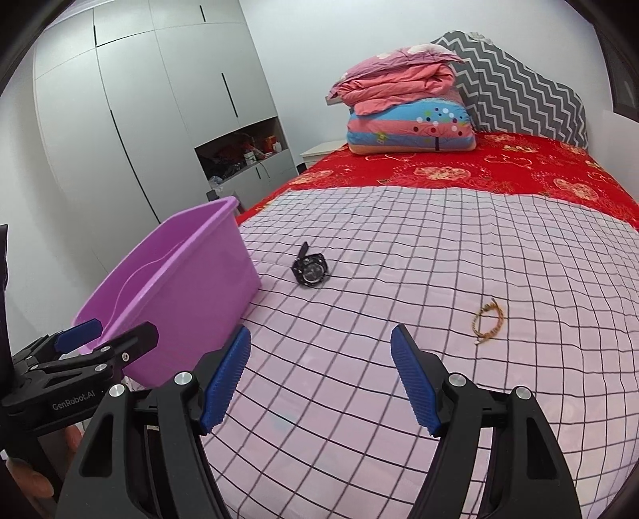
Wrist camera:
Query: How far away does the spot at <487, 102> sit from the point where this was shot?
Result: Estimated at 39.8 in.
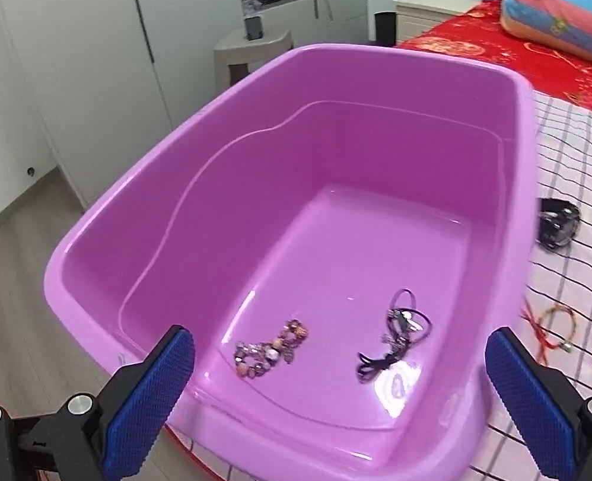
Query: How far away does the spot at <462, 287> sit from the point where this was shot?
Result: Estimated at 12.7 in.
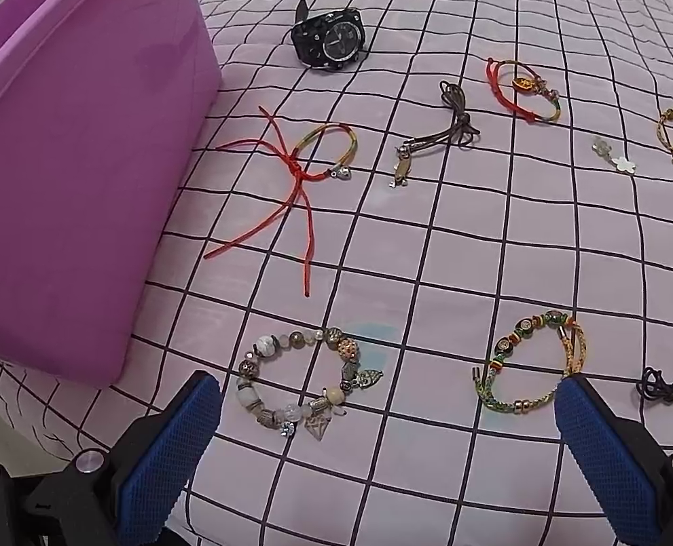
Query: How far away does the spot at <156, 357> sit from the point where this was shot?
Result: Estimated at 9.6 in.
